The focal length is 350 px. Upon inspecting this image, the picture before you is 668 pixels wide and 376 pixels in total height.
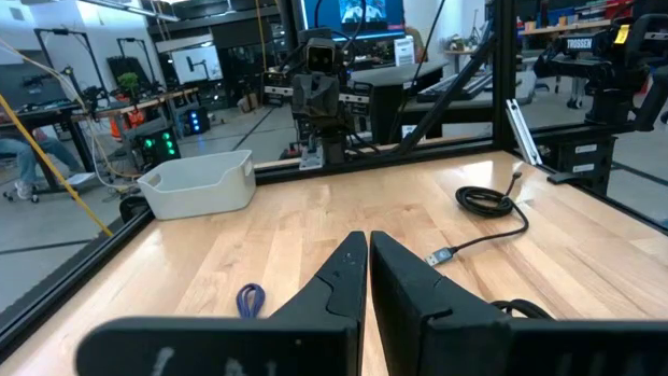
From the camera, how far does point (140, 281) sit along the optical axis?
45.2 cm

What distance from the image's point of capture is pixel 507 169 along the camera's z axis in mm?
634

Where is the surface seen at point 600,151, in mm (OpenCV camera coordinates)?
(575, -79, 744)

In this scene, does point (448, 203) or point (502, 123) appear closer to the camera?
point (448, 203)

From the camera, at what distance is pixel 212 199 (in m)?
0.62

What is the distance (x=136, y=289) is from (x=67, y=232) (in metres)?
3.19

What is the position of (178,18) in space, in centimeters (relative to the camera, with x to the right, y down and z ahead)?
(-216.6, -234.8, 483.7)

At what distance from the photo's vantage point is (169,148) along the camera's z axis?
470.8 cm

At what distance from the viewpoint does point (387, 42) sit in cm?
149.3

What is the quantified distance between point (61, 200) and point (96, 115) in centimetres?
101.3

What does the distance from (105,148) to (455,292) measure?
16.721 ft

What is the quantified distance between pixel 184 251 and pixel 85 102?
4301 millimetres

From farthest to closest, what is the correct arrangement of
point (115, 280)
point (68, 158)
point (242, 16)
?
1. point (242, 16)
2. point (68, 158)
3. point (115, 280)

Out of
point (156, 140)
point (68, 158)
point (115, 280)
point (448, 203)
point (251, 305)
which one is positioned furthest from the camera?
point (156, 140)

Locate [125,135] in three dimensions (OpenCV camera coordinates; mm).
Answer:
(-2606, -659, 4337)

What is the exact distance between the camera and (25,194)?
3796mm

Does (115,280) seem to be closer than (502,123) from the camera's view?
Yes

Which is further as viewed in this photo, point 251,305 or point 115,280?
point 115,280

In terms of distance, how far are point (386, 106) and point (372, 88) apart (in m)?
0.51

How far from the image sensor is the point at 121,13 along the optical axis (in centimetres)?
488.2

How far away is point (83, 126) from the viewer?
4.08 meters

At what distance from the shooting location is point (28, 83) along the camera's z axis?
3.52 m

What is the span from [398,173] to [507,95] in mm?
276
